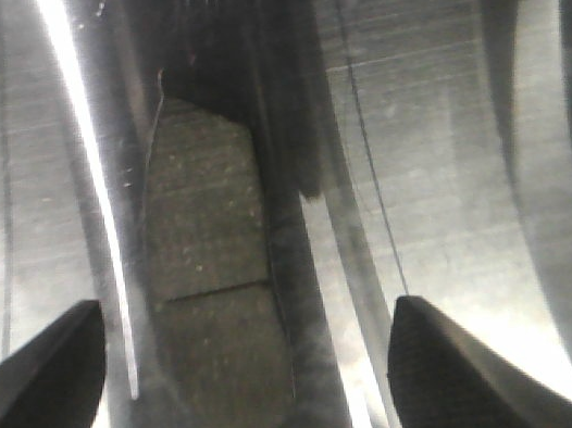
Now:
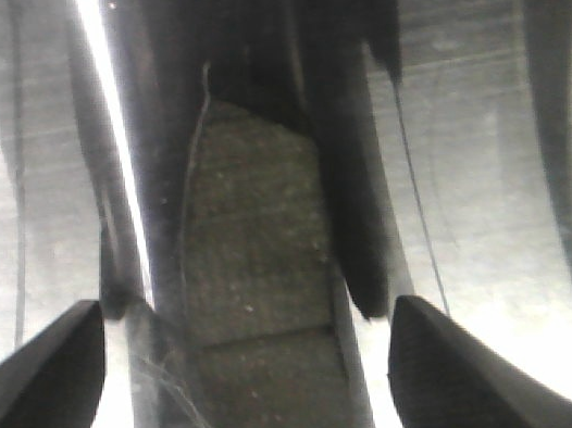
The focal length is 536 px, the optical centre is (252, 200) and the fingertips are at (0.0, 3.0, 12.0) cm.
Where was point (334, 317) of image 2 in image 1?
[270, 274]
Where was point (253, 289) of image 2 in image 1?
[202, 251]
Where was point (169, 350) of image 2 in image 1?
[135, 313]
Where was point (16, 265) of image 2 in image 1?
[2, 243]
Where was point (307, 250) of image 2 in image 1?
[245, 217]
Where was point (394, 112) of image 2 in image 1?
[320, 105]
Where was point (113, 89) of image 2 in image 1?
[81, 93]
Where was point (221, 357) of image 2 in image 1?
[177, 311]
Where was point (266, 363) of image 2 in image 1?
[215, 314]
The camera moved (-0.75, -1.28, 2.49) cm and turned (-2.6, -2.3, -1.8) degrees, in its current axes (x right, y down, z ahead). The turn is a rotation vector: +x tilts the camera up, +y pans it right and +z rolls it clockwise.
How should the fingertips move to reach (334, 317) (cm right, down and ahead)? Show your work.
Match in image 1: (270, 274)
Lens distortion: small
With the camera's turn undone = (270, 274) rotated by (2.6, 2.3, 1.8) degrees = (289, 250)
Shift in y = 250 - 317 = -67 px
Pixels from centre = 250 - 200 = 50 px
Depth = (focal length · move down - pixels from centre · move ahead) / shift = (536 · (-1.28) - 50 · 2.49) / (-67) = (-686.08 - 124.5) / (-67) = -810.58 / (-67) = 12.1 cm
Right of the camera = (x - centre x) · depth / focal length = (334 - 252) · 12.1 / 536 = 1.9 cm
Down from the camera = (y - centre y) · depth / focal length = (317 - 200) · 12.1 / 536 = 2.6 cm
Offset = (right, down, depth) - fingertips = (1.9, 2.6, 12.1) - (0.0, 3.0, 12.0) = (1.9, -0.4, 0.1) cm
Between the fingers? yes
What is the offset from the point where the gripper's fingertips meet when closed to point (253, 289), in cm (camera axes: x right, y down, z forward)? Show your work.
Match in image 1: (202, 251)
Lens distortion: small
With the camera's turn undone = (202, 251) rotated by (2.6, 2.3, 1.8) degrees = (223, 225)
Shift in y = 225 - 289 = -64 px
Pixels from centre = 225 - 200 = 25 px
Depth = (focal length · move down - pixels from centre · move ahead) / shift = (536 · (-1.28) - 25 · 2.49) / (-64) = (-686.08 - 62.25) / (-64) = -748.33 / (-64) = 11.7 cm
Right of the camera = (x - centre x) · depth / focal length = (253 - 252) · 11.7 / 536 = 0.0 cm
Down from the camera = (y - centre y) · depth / focal length = (289 - 200) · 11.7 / 536 = 1.9 cm
Offset = (right, down, depth) - fingertips = (0.0, 1.9, 11.7) - (0.0, 3.0, 12.0) = (0.0, -1.1, -0.3) cm
Between the fingers? maybe
